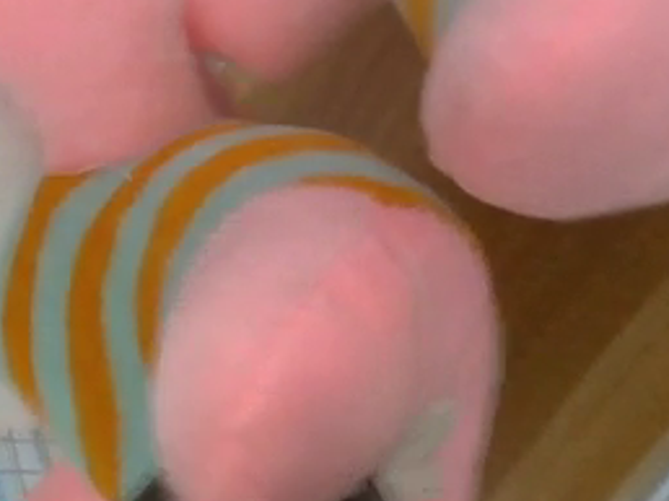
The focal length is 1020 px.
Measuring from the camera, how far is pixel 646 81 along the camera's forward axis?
0.362ft

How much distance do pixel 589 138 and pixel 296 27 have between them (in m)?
0.064

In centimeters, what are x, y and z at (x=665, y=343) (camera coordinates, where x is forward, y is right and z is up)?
(17.9, 5.8, -1.7)

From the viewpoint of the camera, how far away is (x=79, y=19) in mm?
148

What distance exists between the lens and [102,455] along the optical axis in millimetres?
160

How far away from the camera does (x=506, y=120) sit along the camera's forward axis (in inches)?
4.43

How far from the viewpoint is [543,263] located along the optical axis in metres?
0.201

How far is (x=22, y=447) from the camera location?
446 millimetres

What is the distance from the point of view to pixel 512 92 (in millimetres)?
111

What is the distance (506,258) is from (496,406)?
0.030m

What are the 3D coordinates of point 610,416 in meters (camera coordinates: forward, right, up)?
(0.186, 0.051, -0.031)

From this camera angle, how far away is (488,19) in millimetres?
112

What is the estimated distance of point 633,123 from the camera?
11.3 cm

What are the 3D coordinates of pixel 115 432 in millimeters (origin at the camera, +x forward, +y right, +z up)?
(158, -35, -29)
